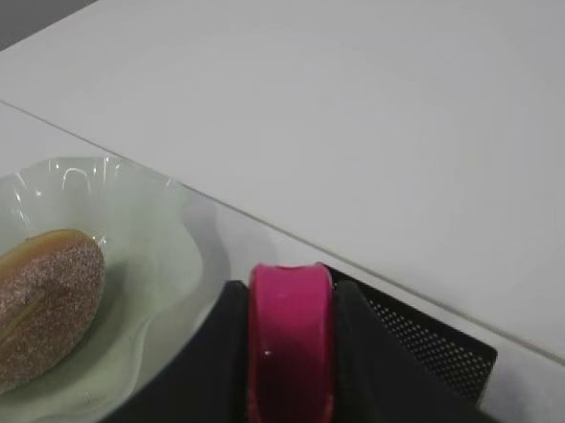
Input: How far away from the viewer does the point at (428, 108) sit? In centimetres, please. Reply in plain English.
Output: The depth of the point at (428, 108) is 42.7 centimetres.
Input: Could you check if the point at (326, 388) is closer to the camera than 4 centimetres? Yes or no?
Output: no
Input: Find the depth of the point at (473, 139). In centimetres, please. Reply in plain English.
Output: The point at (473, 139) has a depth from the camera of 38.9 centimetres.
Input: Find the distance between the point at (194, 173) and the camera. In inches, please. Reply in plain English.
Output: The distance between the lens and the point at (194, 173) is 16.2 inches.
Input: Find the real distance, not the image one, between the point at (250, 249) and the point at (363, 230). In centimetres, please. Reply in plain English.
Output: The point at (250, 249) and the point at (363, 230) sit about 8.2 centimetres from each other.
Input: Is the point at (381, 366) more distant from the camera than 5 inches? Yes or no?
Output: no
